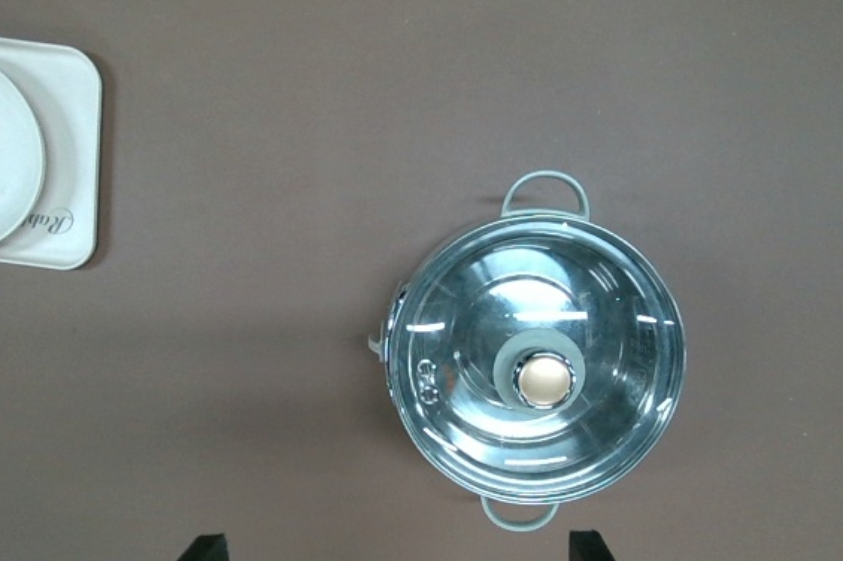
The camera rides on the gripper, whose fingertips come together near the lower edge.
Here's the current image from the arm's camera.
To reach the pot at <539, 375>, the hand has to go right.
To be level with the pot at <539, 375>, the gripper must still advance 10.2in.
